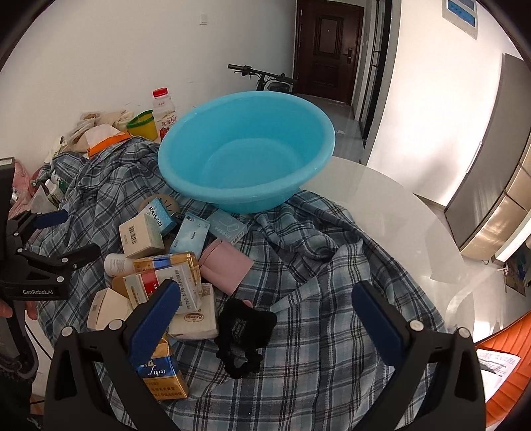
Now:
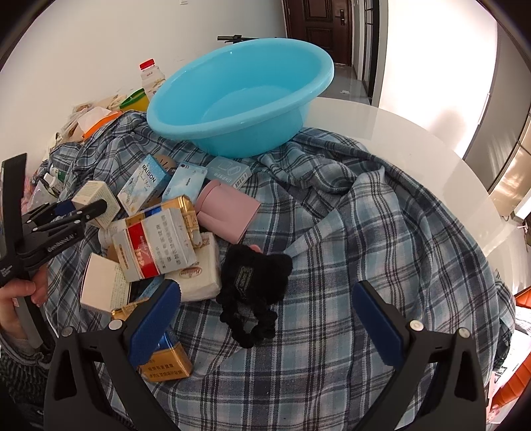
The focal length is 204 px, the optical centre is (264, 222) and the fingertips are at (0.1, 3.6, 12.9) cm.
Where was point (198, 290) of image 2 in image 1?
[200, 332]
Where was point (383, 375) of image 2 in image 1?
[342, 405]
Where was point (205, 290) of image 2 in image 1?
[206, 333]
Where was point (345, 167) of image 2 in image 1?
[329, 238]
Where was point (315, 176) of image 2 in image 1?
[303, 245]
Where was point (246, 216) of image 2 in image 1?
[241, 273]
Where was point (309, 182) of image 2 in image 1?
[297, 249]
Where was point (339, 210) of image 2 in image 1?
[318, 278]
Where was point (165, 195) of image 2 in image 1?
[173, 247]
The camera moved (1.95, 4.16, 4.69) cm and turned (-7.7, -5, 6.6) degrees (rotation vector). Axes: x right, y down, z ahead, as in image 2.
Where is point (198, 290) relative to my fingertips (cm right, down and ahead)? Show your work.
In image 1: (200, 332)
Lens distortion: too large to triangulate
Depth ≈ 17.1 cm
Right of the camera ≈ -6.0 cm
Down from the camera ≈ 6.1 cm
From the fingertips = (right, down, depth) - fingertips = (-6.0, 6.1, 17.1) - (0.1, 3.6, 12.9) = (-6.1, 2.5, 4.2) cm
Is that point where the fingertips would close? no
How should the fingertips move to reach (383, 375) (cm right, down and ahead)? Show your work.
In image 1: (342, 405)
Lens distortion: too large to triangulate
Depth ≈ 13.1 cm
Right of the camera ≈ 11.5 cm
Down from the camera ≈ 14.9 cm
From the fingertips = (right, down, depth) - fingertips = (11.5, 14.9, 13.1) - (0.1, 3.6, 12.9) = (11.4, 11.3, 0.2) cm
Is that point where the fingertips would close? no
